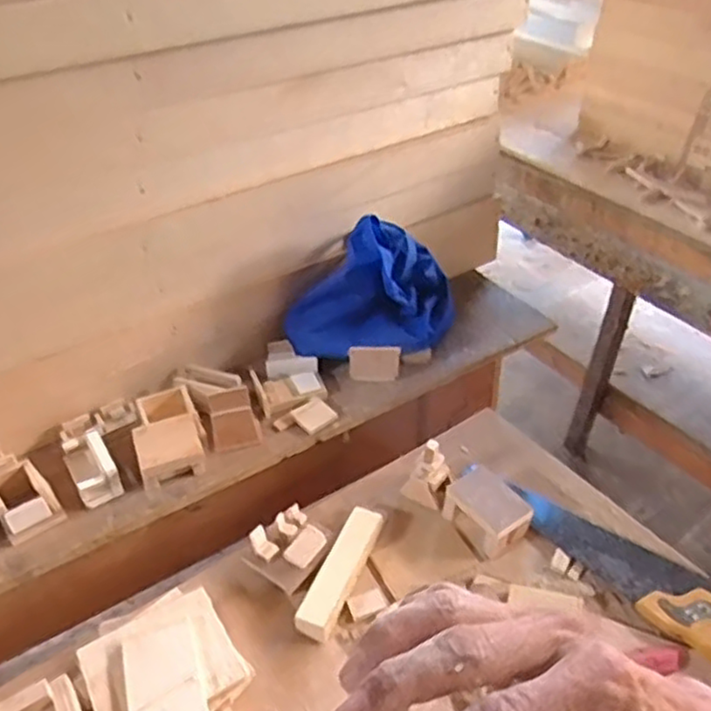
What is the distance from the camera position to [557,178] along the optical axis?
164.1 centimetres

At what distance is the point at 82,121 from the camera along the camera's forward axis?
0.821 m

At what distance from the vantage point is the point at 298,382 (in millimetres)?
1047

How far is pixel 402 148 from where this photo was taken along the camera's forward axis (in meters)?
1.089

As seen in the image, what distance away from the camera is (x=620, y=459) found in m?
1.900

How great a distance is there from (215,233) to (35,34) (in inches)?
12.86

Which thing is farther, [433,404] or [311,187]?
[433,404]

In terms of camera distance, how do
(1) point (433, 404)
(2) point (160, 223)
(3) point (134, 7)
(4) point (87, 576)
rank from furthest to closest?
(1) point (433, 404) → (4) point (87, 576) → (2) point (160, 223) → (3) point (134, 7)

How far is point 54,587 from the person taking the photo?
1001 mm

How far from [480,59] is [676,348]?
5.031 ft

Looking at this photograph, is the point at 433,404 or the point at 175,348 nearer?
the point at 175,348

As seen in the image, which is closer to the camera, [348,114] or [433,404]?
[348,114]

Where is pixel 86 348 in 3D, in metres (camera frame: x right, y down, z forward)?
(-0.368, -0.010, 0.958)

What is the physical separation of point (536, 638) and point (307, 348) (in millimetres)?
818

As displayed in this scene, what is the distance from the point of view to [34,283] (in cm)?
89.0

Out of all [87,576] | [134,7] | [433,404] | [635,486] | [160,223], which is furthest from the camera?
[635,486]

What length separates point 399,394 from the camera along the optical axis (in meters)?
1.069

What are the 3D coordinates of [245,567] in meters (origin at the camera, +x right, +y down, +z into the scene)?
(-0.131, 0.252, 0.830)

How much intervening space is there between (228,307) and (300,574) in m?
0.426

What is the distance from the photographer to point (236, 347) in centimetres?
110.5

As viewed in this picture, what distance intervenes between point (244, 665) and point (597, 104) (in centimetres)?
166.2

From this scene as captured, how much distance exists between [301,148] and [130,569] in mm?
676

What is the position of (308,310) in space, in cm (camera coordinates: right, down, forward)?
(-7.0, -6.7, 104.6)
